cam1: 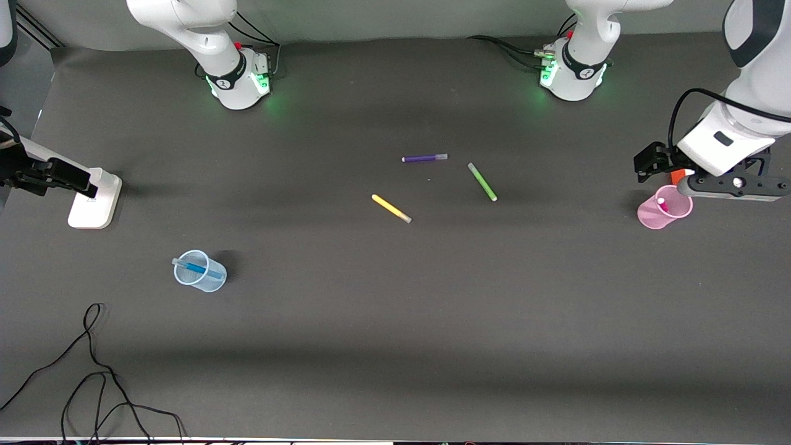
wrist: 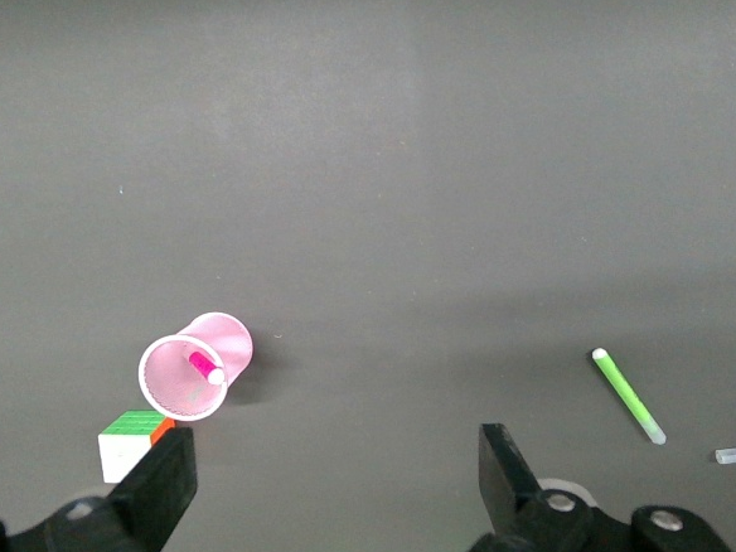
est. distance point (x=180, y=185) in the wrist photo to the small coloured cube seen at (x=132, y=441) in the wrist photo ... 12 inches
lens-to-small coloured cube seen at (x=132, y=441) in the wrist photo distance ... 22 inches
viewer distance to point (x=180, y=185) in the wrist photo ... 21 inches
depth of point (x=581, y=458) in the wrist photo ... 22 inches
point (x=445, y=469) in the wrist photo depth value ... 23 inches
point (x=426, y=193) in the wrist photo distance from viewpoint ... 21 inches
